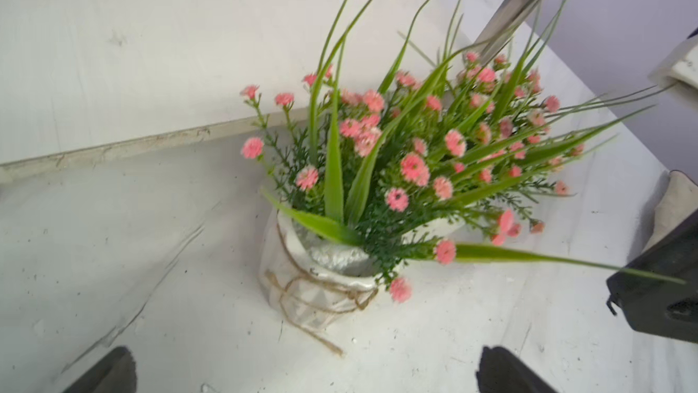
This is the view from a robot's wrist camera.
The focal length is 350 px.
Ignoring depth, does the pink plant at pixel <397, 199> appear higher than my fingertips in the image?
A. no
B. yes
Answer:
B
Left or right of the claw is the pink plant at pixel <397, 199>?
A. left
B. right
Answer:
B
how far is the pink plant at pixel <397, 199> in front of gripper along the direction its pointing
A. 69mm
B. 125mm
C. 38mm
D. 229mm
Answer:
A
